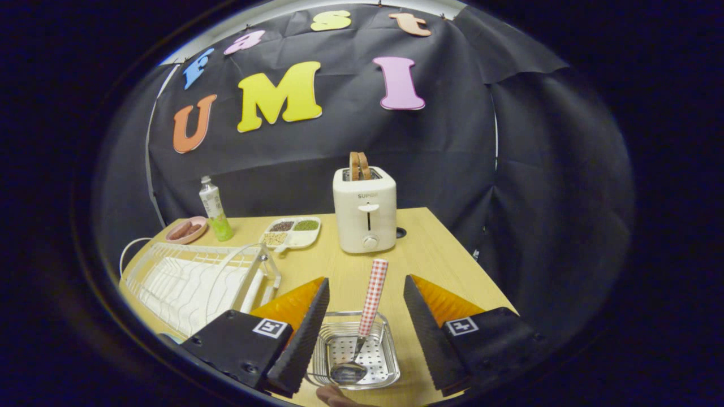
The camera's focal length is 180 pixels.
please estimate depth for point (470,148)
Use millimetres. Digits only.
580
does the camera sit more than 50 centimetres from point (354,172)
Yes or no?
no
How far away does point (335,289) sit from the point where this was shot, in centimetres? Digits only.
26.7
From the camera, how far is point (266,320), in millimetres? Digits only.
66
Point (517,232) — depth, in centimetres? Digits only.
51.0
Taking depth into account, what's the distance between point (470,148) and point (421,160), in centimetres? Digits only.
21.8
